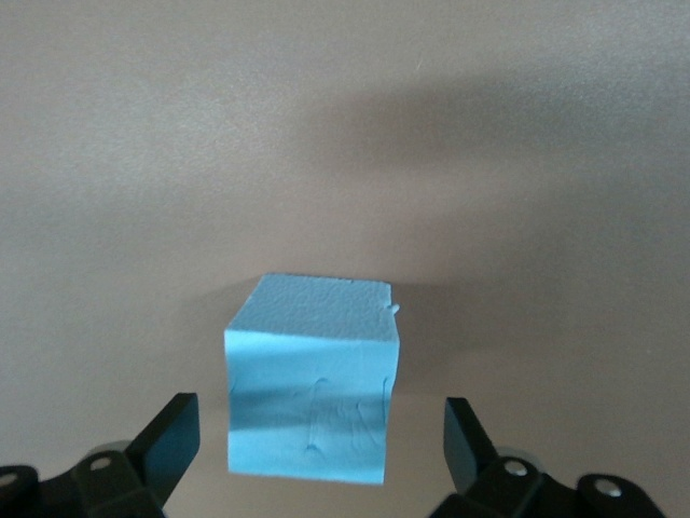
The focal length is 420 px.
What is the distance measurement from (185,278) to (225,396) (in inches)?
2.54

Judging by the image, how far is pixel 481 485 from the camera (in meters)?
0.098

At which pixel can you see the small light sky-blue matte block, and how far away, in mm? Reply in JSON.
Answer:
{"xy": [313, 378], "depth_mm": 137}

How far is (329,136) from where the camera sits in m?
0.174

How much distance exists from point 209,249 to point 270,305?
53mm

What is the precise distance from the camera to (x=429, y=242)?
7.27 inches

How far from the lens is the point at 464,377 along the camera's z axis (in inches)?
7.99

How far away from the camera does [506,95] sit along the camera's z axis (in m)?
0.166

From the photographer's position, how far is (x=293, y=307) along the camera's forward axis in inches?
6.17

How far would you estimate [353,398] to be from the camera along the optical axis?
13.8cm

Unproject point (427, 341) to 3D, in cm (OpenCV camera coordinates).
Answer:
(3.8, 3.7, 19.8)

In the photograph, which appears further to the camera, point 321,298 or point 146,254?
point 146,254

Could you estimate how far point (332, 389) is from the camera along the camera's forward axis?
13.8cm

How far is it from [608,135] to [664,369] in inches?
4.54

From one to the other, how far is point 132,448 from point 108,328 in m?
0.108

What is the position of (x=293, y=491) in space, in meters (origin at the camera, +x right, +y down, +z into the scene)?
(-0.030, 0.125, 0.227)

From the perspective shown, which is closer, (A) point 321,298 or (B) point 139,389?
(A) point 321,298

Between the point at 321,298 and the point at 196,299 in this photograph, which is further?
the point at 196,299
